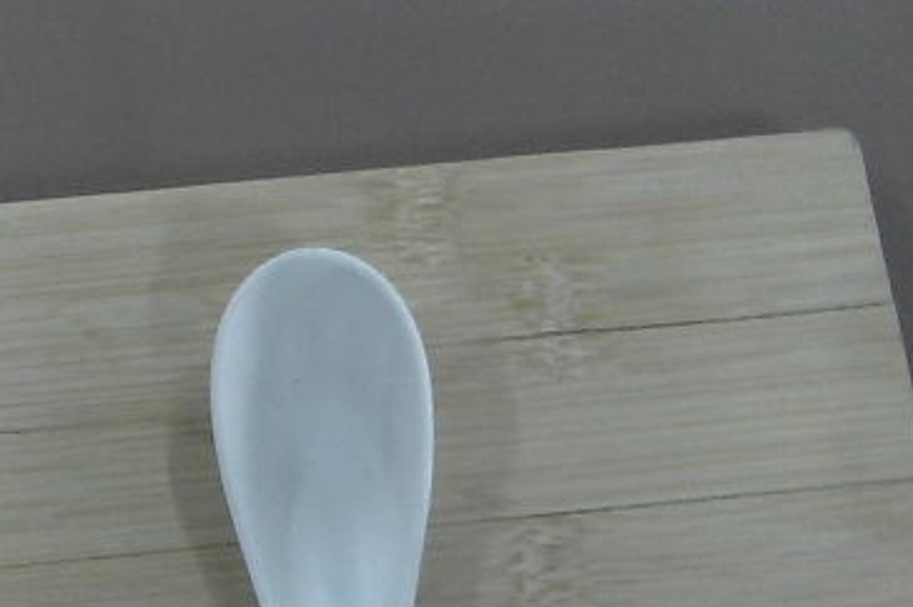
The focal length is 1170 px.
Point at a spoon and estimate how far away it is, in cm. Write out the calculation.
Location: (319, 374)
Edges: (226, 494), (430, 494)
Size in pixels = 430 - 226 = 204 px
Physical size ≈ 3.3 cm
Depth = focal length × physical size / size in pixels = 1170 × 3.3 / 204 = 18.9 cm
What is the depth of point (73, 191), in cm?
23.2
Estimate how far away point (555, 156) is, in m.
0.219
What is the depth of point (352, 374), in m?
0.191
